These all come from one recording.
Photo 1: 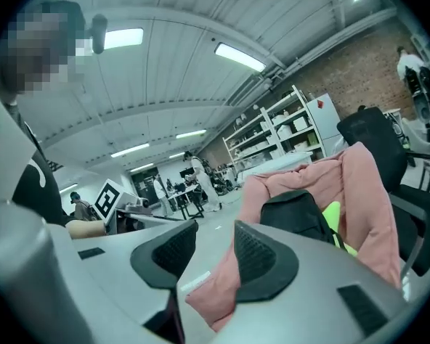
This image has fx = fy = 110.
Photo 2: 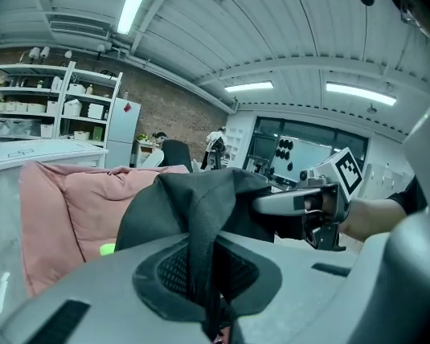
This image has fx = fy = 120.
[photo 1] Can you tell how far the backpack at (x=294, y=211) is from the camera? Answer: Depth: 0.30 m.
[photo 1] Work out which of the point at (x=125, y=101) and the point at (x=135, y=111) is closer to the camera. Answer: The point at (x=125, y=101) sits closer.
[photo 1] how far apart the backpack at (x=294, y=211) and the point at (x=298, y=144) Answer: Looks like 2.88 m.
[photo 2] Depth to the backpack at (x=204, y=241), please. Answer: I'd say 0.09 m.
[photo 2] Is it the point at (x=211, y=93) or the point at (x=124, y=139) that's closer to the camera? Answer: The point at (x=124, y=139).
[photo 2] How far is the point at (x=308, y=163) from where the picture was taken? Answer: Its depth is about 3.30 m.
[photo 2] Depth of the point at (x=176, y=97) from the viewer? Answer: That's 3.15 m.
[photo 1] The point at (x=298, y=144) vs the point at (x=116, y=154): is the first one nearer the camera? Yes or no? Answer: yes
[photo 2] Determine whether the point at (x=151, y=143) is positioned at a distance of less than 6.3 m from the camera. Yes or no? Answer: yes
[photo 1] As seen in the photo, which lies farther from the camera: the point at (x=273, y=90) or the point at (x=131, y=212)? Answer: Probably the point at (x=273, y=90).
